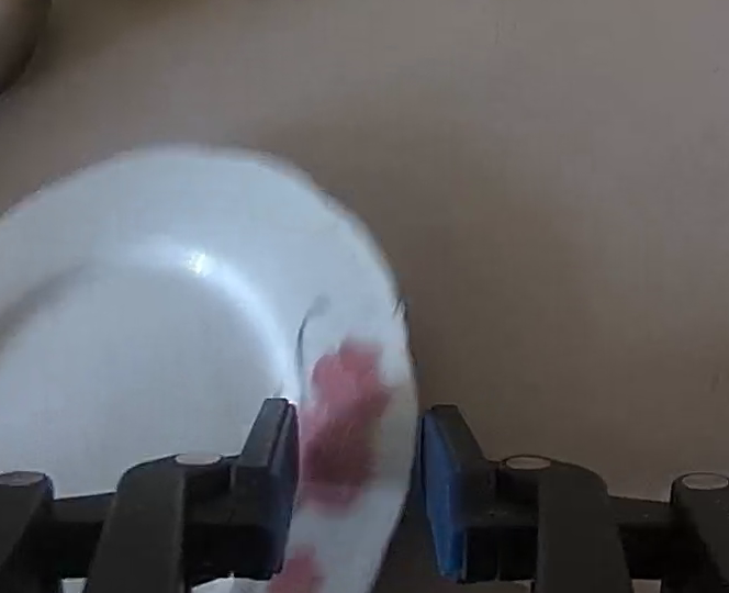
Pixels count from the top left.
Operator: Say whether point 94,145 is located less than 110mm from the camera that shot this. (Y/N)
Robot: N.
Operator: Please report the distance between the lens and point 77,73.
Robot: Approx. 306mm.
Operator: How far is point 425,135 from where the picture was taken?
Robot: Approx. 224mm.
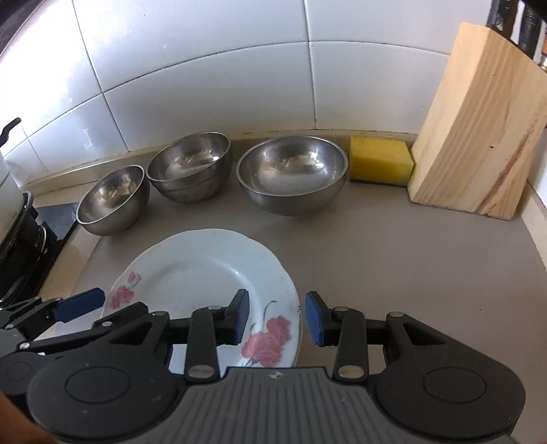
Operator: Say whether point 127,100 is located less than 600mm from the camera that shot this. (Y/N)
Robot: Y.
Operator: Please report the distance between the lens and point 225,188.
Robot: Approx. 328mm.
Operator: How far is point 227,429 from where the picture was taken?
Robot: Approx. 39mm.
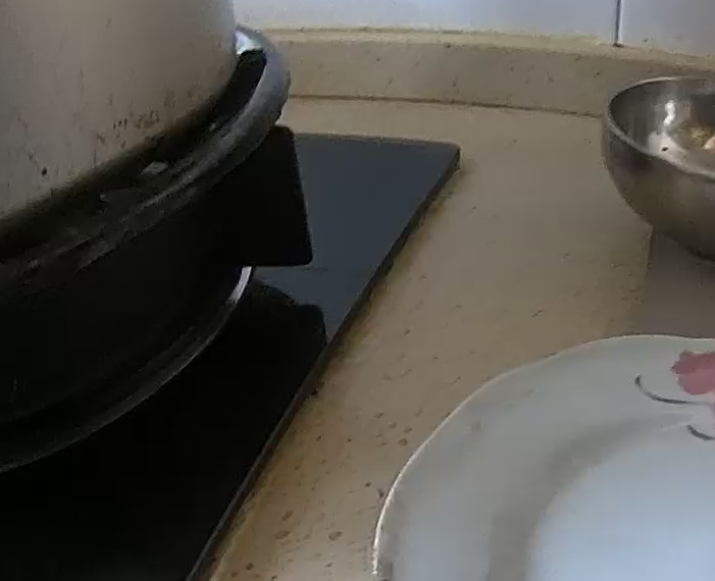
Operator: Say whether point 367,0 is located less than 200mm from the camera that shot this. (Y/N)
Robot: N.
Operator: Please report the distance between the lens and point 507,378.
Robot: Approx. 224mm.
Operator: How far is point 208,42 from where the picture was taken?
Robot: Approx. 232mm.
